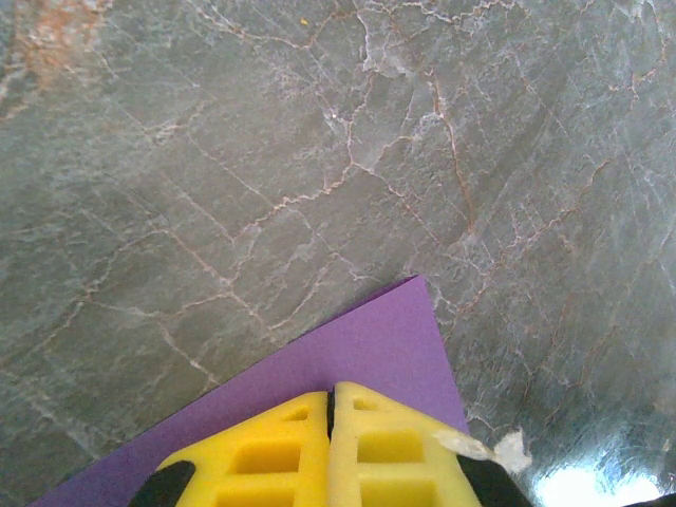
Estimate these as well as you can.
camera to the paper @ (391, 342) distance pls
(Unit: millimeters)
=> About 101 millimeters.
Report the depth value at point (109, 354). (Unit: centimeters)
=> About 7.2 centimeters.
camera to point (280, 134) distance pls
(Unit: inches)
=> About 3.4 inches.
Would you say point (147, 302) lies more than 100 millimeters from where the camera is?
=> No.
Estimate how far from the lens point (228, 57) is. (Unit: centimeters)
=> About 8.1 centimeters.
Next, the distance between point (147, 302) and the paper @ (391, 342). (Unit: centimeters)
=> About 5.6 centimeters.
